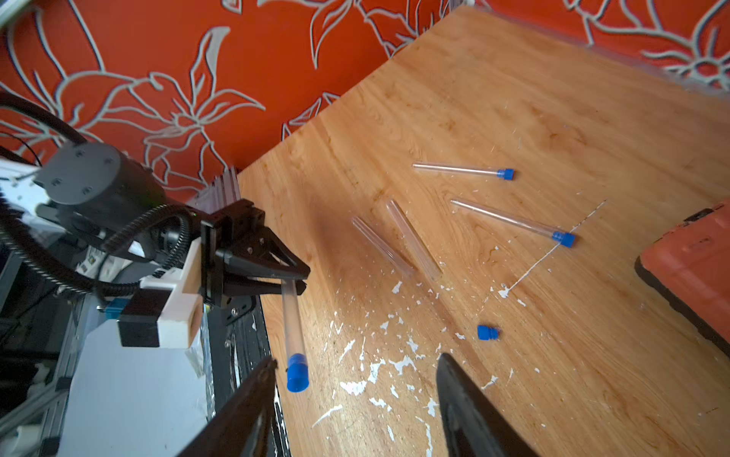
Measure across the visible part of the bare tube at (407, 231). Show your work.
Real size ≈ 15.4 cm
Edges: (388, 201), (437, 279)
Size in the image = √((437 − 388)² + (279 − 201)²) = 92 px
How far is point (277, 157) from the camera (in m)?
0.65
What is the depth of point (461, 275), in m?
0.36
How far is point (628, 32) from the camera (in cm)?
40.2
